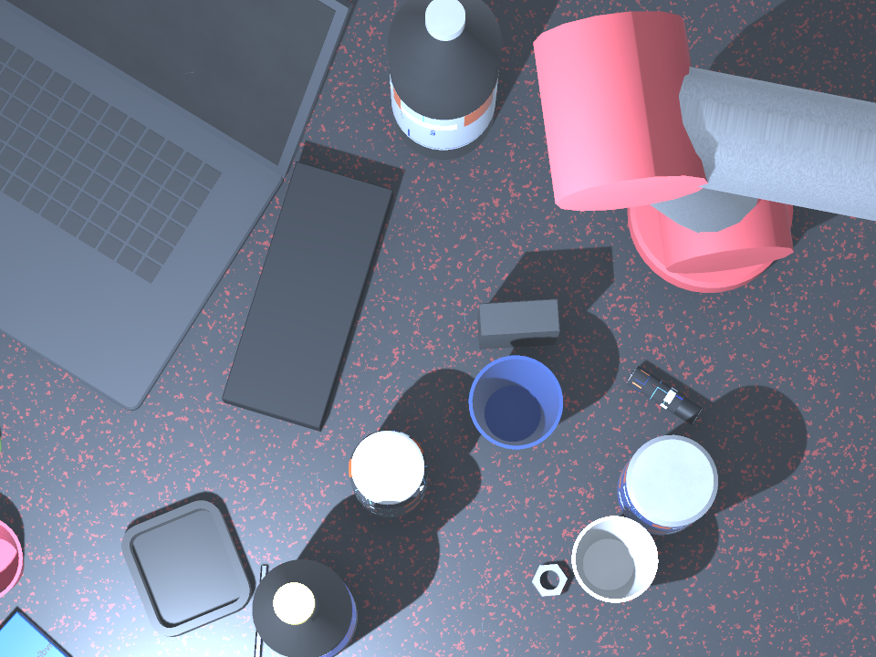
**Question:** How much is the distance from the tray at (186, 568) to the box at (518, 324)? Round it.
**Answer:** 1 ft

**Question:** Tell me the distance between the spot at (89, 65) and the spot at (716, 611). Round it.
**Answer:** 2 ft

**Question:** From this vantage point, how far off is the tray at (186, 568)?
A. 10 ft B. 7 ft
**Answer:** B. 7 ft

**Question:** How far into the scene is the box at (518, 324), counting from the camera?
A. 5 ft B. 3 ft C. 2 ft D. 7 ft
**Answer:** D. 7 ft

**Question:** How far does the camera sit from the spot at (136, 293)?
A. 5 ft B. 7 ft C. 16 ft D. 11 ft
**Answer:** B. 7 ft

